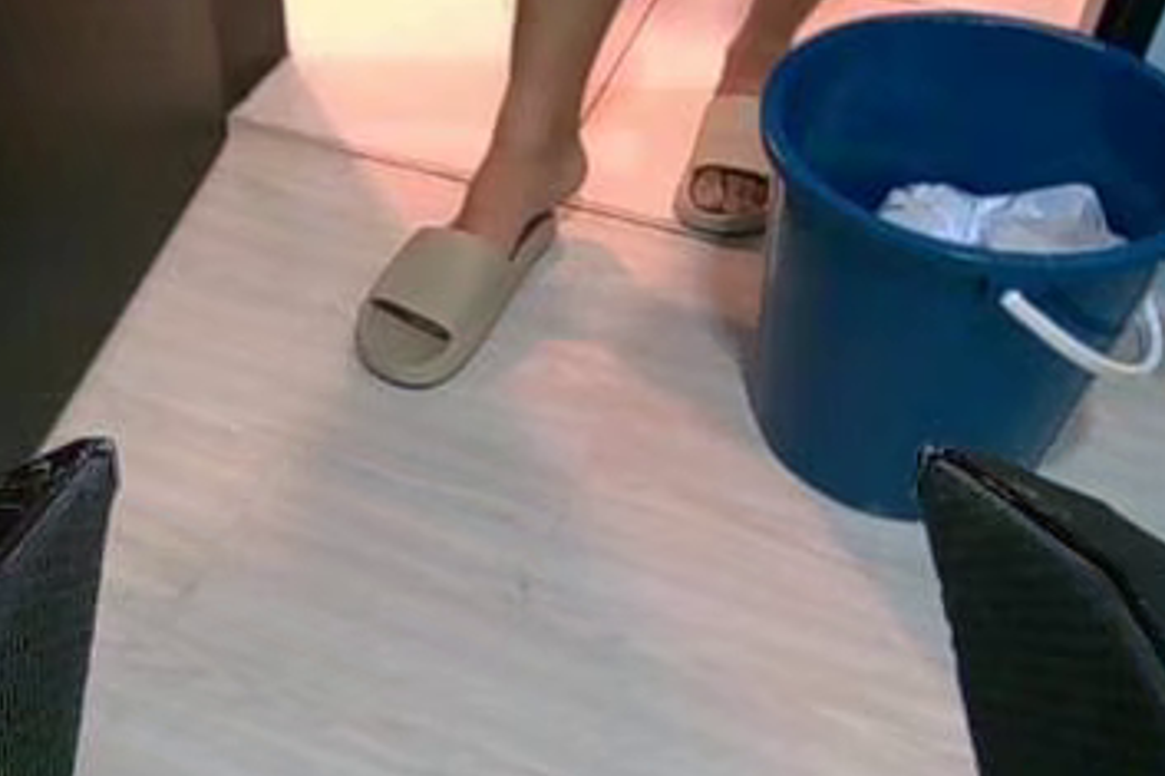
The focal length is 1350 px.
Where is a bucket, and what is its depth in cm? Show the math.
Pixel: (978, 255)
Edge pixels: (768, 254), (1153, 284)
Span in pixels = √((1153 - 768)² + (284 - 254)²) = 386 px
Physical span ≈ 22.4 cm
Depth = focal length · physical span / span in pixels = 1350 · 22.4 / 386 = 78.3 cm
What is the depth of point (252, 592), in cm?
91.4
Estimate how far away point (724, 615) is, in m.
0.887
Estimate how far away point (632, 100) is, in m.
1.302
